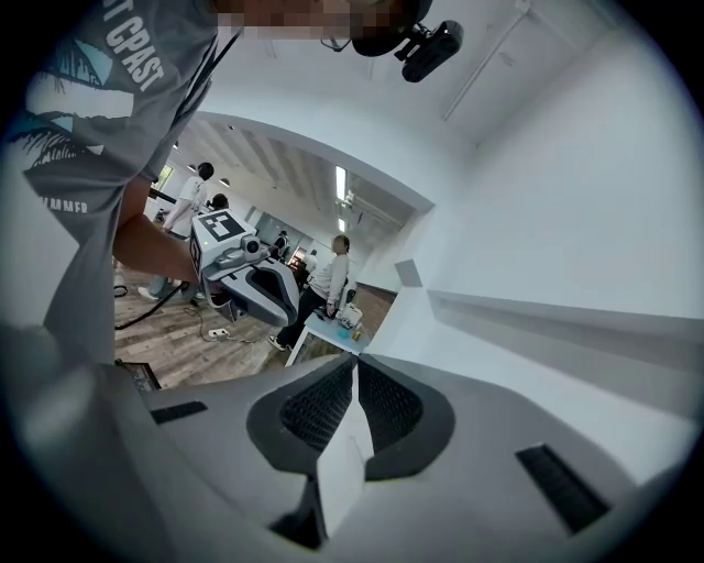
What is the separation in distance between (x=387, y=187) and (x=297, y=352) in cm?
169.8

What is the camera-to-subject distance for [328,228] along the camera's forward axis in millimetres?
5096

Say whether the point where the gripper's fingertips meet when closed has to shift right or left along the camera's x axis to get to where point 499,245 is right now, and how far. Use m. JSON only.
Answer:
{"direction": "right", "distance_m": 0.633}

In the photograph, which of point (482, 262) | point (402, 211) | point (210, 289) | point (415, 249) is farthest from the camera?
point (402, 211)

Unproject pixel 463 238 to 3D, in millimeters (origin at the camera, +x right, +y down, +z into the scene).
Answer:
(664, -253, 886)

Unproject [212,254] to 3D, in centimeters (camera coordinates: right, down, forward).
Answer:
(-17.4, -3.1, 16.8)

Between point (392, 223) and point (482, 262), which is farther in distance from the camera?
point (392, 223)

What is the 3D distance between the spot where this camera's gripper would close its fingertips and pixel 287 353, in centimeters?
240.5

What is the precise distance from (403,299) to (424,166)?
1.069m

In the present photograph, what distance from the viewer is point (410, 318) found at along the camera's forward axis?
102.9cm

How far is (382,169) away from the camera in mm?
1081

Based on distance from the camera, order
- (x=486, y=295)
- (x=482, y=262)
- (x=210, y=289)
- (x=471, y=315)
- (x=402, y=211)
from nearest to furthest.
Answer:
1. (x=210, y=289)
2. (x=486, y=295)
3. (x=482, y=262)
4. (x=471, y=315)
5. (x=402, y=211)

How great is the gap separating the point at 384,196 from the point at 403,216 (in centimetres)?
51.2

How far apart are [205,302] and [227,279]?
2.705m

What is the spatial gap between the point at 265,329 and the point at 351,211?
3.050 m

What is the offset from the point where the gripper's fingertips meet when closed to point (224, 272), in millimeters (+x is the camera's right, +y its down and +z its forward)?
(-149, -62, 65)

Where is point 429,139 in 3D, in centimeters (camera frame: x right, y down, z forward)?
(64.7, -120.6, 109.7)

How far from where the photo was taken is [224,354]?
140.3 centimetres

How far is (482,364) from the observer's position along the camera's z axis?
55.5 cm

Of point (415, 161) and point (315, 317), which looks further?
point (315, 317)

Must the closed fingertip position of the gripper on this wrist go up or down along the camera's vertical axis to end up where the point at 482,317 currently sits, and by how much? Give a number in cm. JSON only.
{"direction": "down", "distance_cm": 12.7}

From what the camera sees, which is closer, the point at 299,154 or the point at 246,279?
the point at 246,279

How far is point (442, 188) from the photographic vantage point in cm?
110.7

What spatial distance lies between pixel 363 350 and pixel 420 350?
70.3 cm

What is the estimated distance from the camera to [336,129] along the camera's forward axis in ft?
3.496

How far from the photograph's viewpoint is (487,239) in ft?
2.194

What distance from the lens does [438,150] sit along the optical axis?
1103mm
